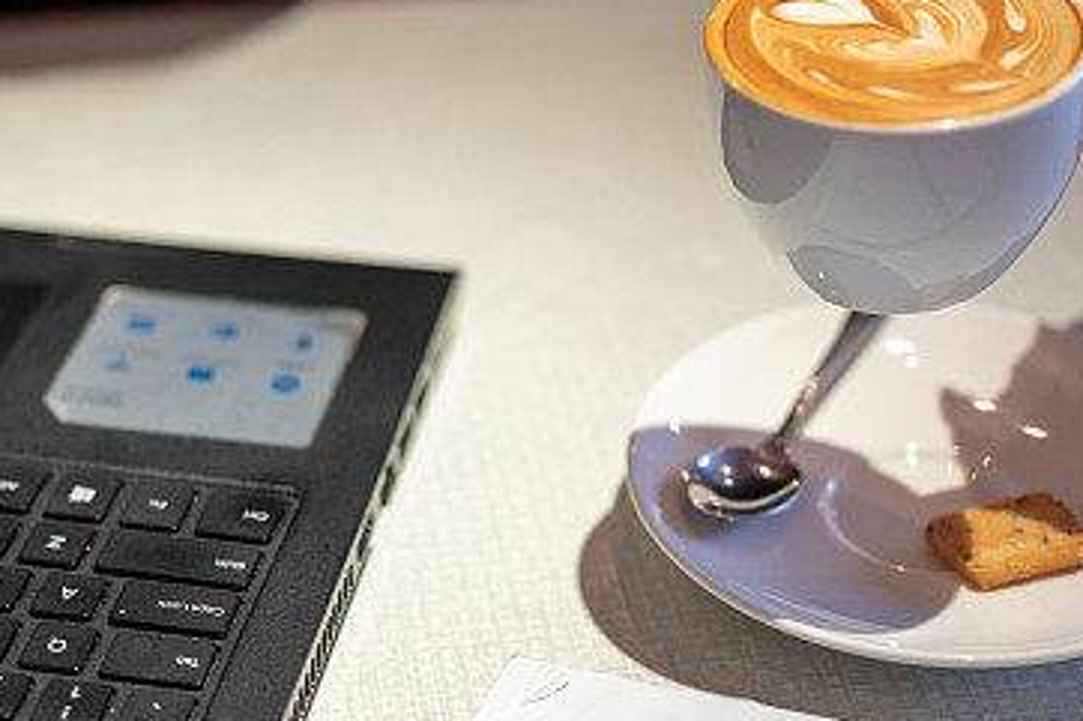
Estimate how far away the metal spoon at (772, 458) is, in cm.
58.7
